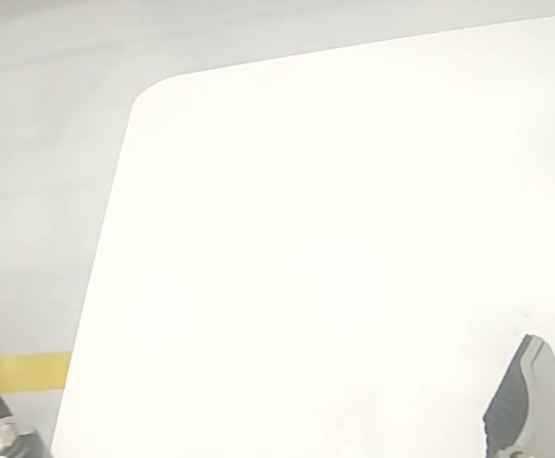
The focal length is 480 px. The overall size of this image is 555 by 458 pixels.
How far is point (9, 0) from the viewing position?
3.019 metres

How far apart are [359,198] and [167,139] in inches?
8.27

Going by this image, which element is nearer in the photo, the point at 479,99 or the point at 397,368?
the point at 397,368

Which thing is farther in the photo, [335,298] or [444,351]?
[335,298]

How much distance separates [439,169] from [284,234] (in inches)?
5.47

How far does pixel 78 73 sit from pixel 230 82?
1.935 meters

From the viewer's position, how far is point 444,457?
240 millimetres

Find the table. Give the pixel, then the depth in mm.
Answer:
(452,186), 388 mm

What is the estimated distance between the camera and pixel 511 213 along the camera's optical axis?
14.09 inches

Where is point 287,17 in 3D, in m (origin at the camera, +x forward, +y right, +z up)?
(2.225, 0.040, 0.893)

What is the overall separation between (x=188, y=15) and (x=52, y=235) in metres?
1.358

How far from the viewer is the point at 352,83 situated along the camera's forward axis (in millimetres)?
514

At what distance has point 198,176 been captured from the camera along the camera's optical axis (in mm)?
444

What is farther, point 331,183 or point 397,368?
point 331,183

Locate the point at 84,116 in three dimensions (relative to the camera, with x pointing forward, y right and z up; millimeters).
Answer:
(1982, -762, 441)

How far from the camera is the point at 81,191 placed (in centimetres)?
166.3

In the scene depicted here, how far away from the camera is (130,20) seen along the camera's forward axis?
249.6 cm

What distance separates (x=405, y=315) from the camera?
0.308 metres
